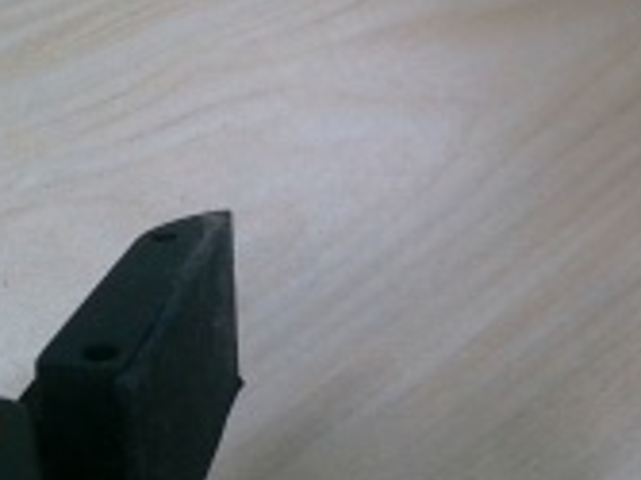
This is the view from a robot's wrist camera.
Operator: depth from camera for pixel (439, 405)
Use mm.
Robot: 123 millimeters
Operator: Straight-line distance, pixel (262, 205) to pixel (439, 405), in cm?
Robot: 4 centimeters
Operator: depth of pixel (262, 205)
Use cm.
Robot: 14 centimeters
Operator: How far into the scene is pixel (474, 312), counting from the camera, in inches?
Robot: 5 inches
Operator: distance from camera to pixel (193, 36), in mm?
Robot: 156 millimeters
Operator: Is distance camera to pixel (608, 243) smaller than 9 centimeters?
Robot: no
